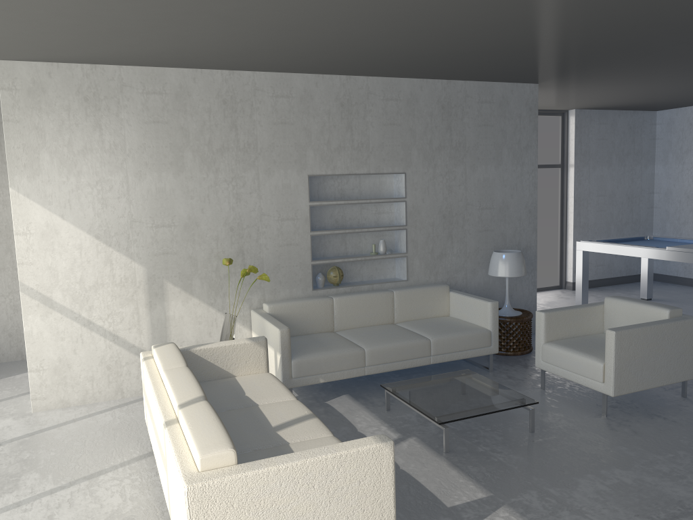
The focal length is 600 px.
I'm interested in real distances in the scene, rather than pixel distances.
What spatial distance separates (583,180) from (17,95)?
275 inches

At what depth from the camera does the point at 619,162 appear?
8.57 m

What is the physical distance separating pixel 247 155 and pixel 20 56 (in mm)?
1684

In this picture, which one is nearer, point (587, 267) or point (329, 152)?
point (329, 152)

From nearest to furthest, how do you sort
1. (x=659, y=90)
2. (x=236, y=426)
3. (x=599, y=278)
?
(x=236, y=426) < (x=659, y=90) < (x=599, y=278)

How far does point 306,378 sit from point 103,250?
1791mm

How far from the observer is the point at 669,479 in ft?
10.3

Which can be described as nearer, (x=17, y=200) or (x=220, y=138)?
(x=17, y=200)

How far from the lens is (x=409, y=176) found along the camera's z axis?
17.8 feet

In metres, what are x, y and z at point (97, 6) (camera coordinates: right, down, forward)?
(-1.24, -1.26, 2.98)

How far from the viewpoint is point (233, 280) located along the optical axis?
4.88 m

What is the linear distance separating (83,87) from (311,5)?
6.89ft

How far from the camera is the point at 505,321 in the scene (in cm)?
539

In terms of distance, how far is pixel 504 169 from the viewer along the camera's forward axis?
19.1 feet

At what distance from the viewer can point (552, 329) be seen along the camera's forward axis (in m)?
4.49

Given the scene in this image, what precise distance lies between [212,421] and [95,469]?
1.50m

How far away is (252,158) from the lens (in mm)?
4843

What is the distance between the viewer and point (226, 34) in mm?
3613

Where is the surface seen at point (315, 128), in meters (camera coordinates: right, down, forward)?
(-0.26, -1.10, 5.02)

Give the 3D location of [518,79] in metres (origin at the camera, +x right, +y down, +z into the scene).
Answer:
(1.60, -1.68, 5.58)

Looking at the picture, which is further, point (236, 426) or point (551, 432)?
point (551, 432)

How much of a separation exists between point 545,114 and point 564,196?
46.5 inches

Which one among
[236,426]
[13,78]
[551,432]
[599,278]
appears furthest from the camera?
[599,278]
